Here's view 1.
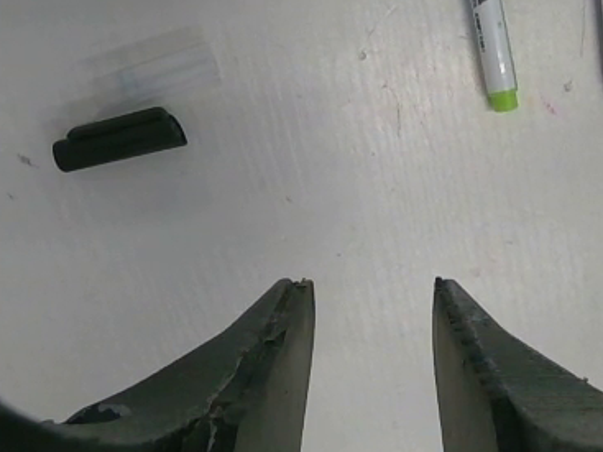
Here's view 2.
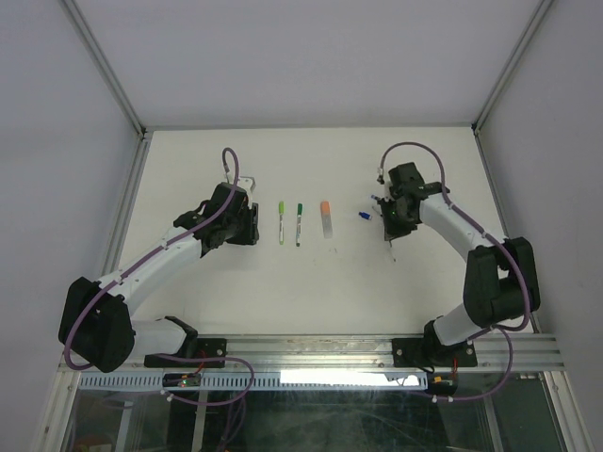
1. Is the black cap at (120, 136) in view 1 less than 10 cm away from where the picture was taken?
No
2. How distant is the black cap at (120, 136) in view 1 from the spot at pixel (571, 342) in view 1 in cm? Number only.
19.0
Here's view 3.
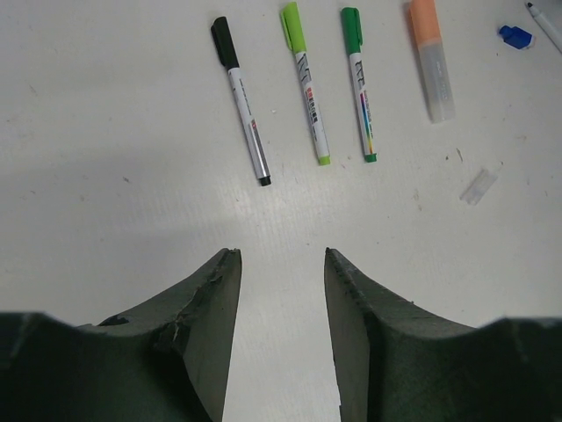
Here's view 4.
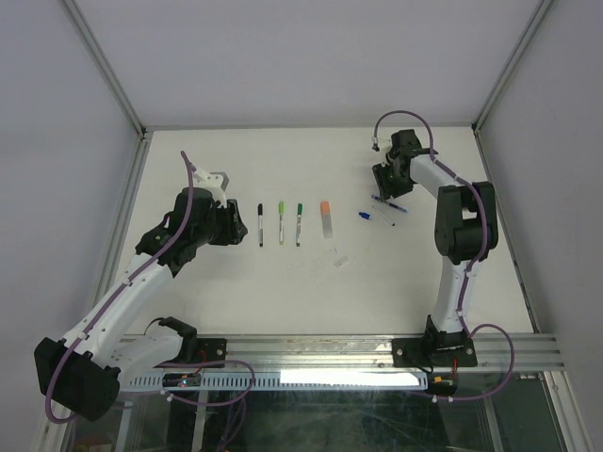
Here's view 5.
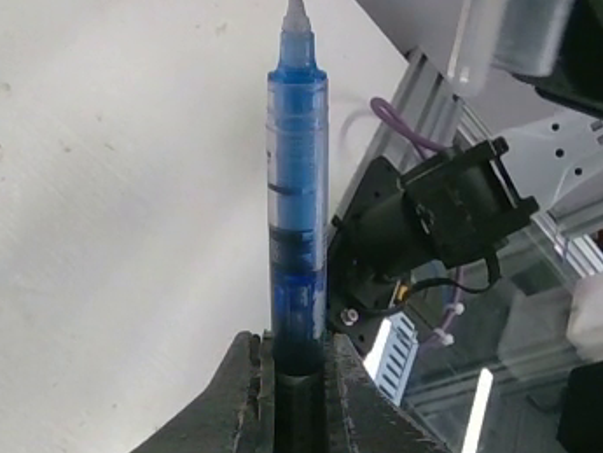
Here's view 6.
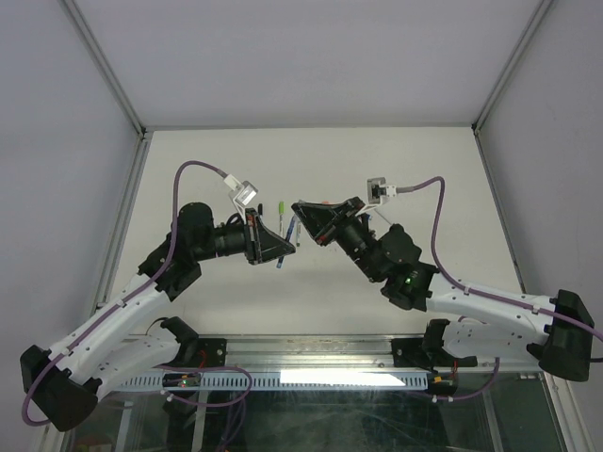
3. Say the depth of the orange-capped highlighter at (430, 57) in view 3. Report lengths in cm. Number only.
32.5
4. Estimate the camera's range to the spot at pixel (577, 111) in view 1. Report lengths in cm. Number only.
23.2
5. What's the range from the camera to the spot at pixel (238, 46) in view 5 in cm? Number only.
57.9
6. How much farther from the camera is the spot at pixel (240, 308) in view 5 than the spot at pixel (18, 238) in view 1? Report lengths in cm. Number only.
23.7
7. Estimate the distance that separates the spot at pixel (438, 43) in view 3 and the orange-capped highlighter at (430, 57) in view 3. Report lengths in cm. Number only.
1.5
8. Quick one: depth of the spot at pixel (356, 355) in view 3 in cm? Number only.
8.4
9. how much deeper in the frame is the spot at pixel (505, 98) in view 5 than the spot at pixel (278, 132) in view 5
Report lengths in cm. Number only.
69.8
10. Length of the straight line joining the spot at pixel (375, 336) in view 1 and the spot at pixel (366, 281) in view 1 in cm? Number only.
2.3
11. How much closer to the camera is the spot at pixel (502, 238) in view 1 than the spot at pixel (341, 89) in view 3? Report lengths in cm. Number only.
7.4
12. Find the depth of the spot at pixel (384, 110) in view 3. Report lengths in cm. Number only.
33.0
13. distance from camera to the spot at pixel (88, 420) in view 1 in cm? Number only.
7.4
